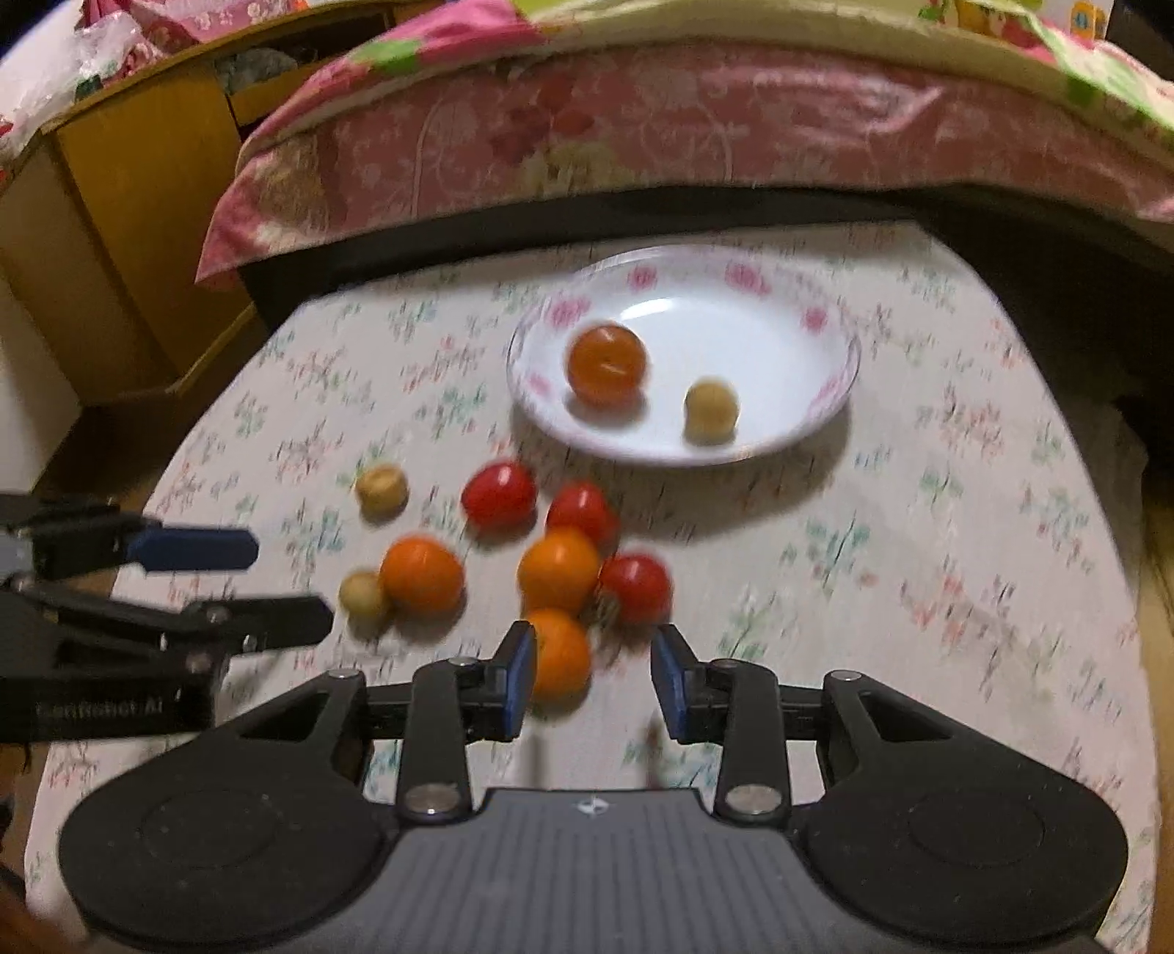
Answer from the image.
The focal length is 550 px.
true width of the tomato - 4.0 cm
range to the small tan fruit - 24.5 cm
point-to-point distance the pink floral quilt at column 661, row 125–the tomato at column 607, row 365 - 21.7 cm
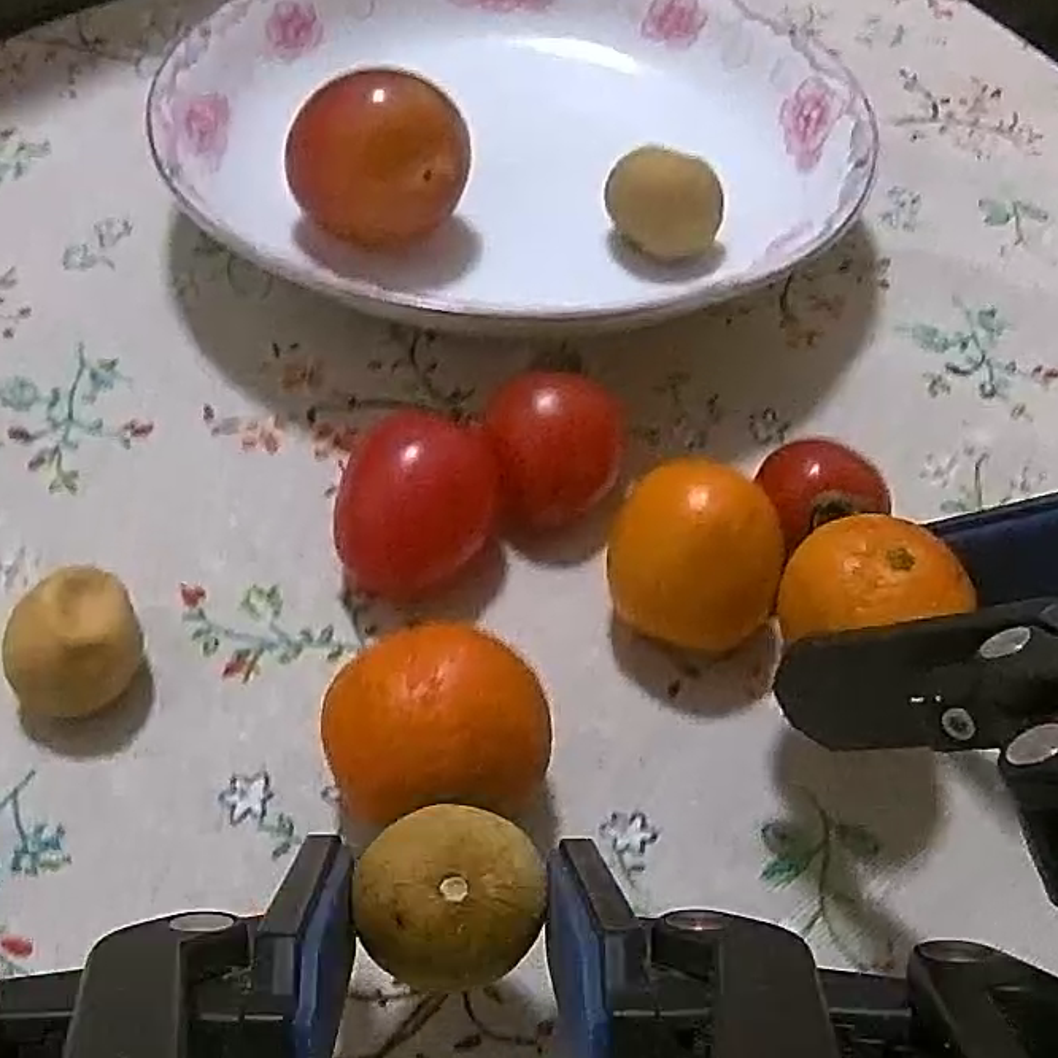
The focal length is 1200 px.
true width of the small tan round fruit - 2.8 cm
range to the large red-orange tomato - 25.4 cm
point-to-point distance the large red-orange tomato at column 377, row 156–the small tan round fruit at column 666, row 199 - 6.8 cm
